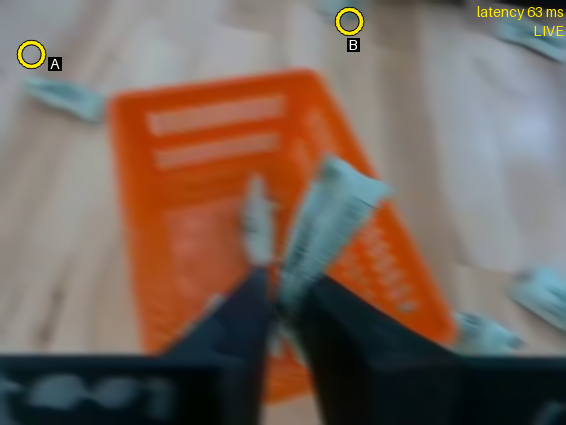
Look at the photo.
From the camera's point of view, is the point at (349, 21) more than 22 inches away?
no
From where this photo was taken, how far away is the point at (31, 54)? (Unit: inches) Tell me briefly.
In camera coordinates, the point at (31, 54) has a depth of 10.5 inches.
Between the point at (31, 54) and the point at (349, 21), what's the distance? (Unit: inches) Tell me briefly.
The distance of the point at (31, 54) from the point at (349, 21) is about 10.3 inches.
